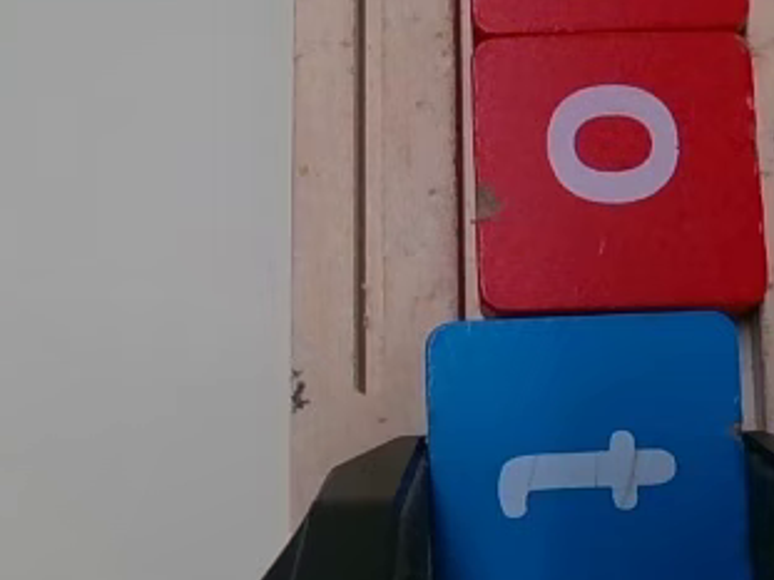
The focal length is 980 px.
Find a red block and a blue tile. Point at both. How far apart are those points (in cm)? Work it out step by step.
Red block: pixel (613, 140), depth ≈ 10.3 cm
Blue tile: pixel (586, 451), depth ≈ 9.2 cm
Gap in the image plane ≈ 3.2 cm
Depth gap = 10.3 − 9.2 = 1.1 cm
Straight-line distance = √(gap in the image plane² + depth gap²) = √(3.2² + 1.1²) = 3.4 cm
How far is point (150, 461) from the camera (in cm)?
10.9
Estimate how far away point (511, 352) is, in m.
0.093
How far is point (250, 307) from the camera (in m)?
0.110
